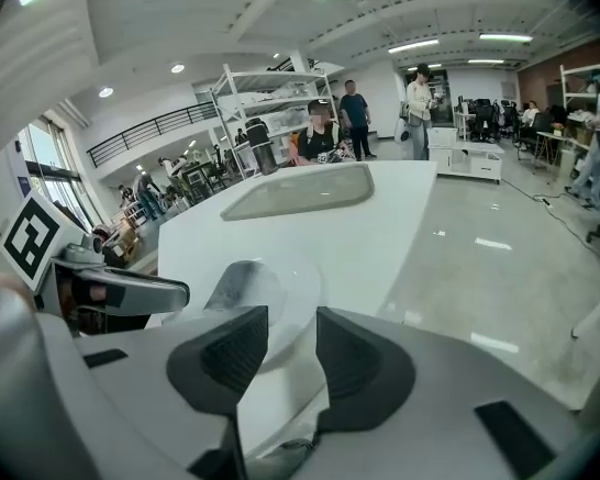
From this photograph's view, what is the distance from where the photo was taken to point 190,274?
9.11 inches

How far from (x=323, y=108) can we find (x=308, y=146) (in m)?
0.424

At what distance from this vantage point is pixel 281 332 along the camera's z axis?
0.124 m

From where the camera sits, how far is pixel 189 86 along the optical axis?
13.674 feet

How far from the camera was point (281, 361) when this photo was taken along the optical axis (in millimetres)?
105

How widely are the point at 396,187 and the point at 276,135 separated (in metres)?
2.171

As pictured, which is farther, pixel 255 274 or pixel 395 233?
pixel 395 233

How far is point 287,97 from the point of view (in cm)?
201.3

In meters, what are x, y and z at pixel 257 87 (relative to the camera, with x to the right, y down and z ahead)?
(-0.631, -2.350, 1.920)

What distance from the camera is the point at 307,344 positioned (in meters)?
0.114

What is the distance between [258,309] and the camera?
101 mm

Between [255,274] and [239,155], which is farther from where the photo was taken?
[239,155]

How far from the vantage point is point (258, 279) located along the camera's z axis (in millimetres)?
157

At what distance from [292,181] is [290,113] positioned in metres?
2.385

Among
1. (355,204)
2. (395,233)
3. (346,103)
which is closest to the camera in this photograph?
(395,233)

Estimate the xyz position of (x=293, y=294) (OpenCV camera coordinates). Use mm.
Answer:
(-5, 52, 153)

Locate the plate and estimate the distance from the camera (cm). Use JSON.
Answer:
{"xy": [298, 278], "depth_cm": 17.0}

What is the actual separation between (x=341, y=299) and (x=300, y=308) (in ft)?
0.117
